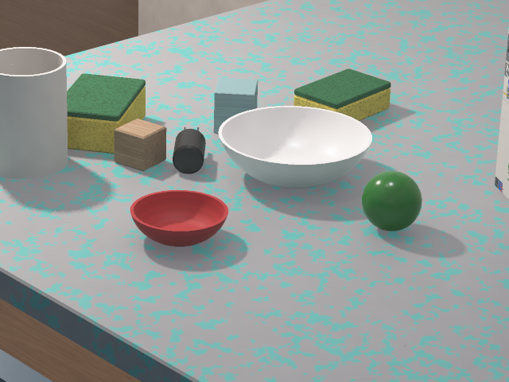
distance camera to the block at pixel [233, 99]: 178 cm.
the bowl at pixel [294, 145] range from camera: 175 cm.
the spot at pixel [355, 72] range from camera: 188 cm.
viewer distance to the mug at pixel [33, 112]: 166 cm.
farther item, the sponge at pixel [346, 94] vs the spot at pixel [302, 25]: The spot at pixel [302, 25].
camera-to-spot at pixel [227, 55] distance: 200 cm.
